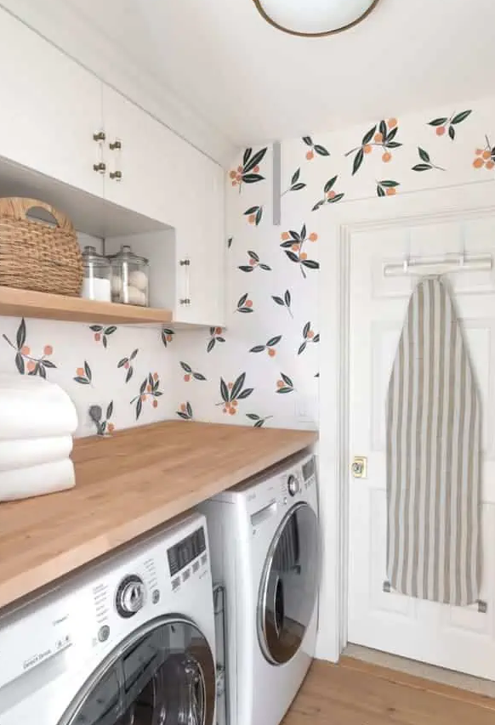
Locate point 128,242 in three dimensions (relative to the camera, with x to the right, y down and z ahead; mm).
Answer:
(-487, -492, 2009)

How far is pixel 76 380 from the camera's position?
1.89 metres

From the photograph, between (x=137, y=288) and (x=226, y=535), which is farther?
(x=137, y=288)

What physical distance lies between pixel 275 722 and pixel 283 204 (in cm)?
203

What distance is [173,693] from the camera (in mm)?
1064

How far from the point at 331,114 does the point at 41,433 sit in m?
1.62

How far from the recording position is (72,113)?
1.41 m

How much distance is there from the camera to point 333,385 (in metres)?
2.02

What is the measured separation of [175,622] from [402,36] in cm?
172

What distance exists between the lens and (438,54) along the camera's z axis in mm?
1516

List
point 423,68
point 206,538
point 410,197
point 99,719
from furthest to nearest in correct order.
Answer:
1. point 410,197
2. point 423,68
3. point 206,538
4. point 99,719

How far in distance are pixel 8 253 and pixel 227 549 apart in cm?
99

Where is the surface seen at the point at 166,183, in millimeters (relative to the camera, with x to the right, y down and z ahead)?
(-300, -667, 1818)

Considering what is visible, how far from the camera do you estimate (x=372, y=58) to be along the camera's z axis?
5.08 ft

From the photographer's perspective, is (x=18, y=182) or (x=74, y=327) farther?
(x=74, y=327)

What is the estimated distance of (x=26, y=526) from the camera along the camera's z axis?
3.10 ft

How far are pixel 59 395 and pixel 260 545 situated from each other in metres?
0.73

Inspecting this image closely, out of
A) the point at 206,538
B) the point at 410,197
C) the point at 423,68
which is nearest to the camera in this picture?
the point at 206,538

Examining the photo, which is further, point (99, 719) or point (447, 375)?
point (447, 375)

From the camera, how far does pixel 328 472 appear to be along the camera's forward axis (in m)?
2.02

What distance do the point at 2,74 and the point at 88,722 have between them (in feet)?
4.73

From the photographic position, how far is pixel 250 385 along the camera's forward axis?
2.22 meters

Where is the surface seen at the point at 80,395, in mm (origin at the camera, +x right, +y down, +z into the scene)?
(-663, 137, 1910)
